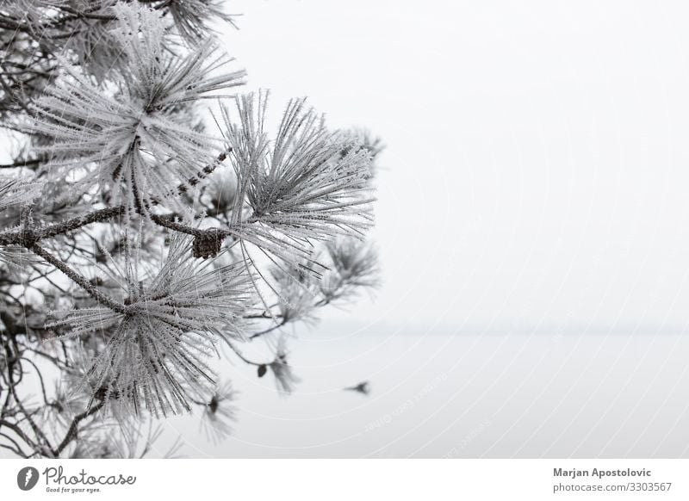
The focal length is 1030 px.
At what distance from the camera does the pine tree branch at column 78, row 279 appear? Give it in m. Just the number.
1.059
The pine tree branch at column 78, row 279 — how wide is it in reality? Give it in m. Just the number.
0.010
